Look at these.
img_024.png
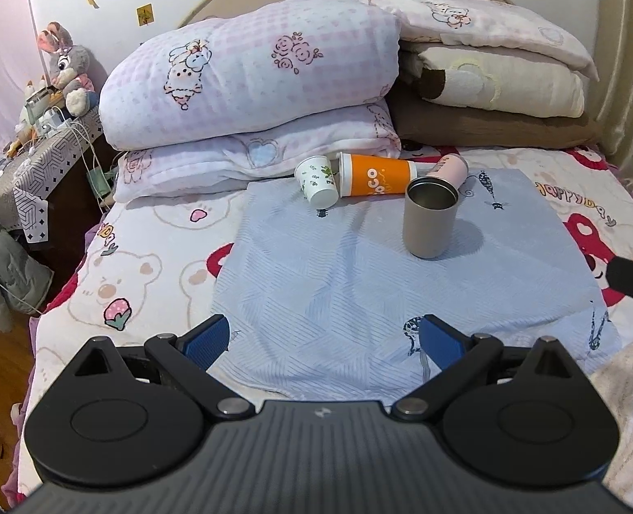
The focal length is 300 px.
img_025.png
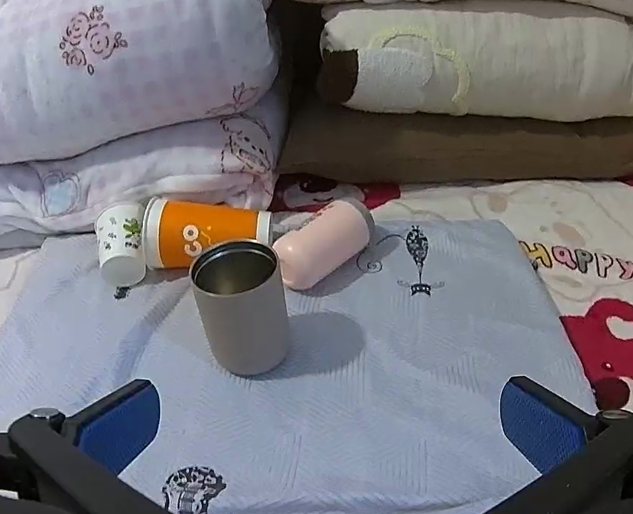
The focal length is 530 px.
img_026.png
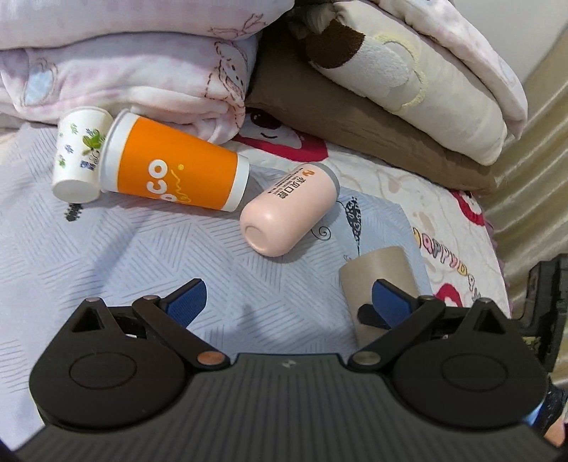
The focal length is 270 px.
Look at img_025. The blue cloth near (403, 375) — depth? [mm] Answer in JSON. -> {"estimate_mm": 458}
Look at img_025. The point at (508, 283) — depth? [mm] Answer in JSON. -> {"estimate_mm": 543}
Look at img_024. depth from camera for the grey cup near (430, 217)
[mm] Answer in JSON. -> {"estimate_mm": 377}
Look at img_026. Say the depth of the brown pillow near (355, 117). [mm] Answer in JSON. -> {"estimate_mm": 401}
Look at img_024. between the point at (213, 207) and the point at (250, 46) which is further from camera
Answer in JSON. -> {"estimate": "point at (213, 207)"}
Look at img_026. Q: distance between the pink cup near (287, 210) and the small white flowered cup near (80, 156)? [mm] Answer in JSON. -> {"estimate_mm": 202}
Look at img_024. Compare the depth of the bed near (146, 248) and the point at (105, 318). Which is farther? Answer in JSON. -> {"estimate": "bed near (146, 248)"}
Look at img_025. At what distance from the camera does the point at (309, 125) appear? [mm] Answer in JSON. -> {"estimate_mm": 720}
